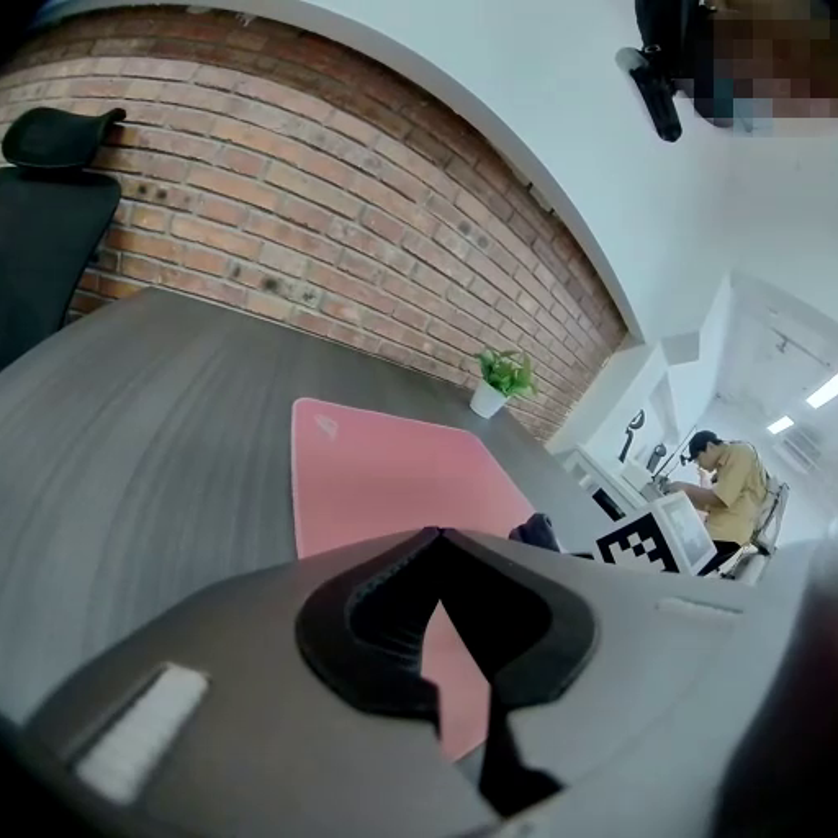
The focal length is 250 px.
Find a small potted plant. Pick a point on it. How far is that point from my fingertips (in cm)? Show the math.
Where the fingertips would meet: pixel (456, 525), depth ≈ 11.0 cm
Small potted plant: pixel (506, 370), depth ≈ 71.2 cm
Ahead = object depth - fingertip depth = 71.2 - 11.0 = 60.2 cm
Right of the fingertips ≈ 19.2 cm
Down from the fingertips ≈ -17.6 cm
Total distance = sqrt(ahead^2 + right^2 + down^2) = sqrt(60.2^2 + 19.2^2 + (-17.6)^2) = 65.6 cm
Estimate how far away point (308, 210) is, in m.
0.43
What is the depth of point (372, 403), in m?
0.47
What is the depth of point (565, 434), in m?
1.37
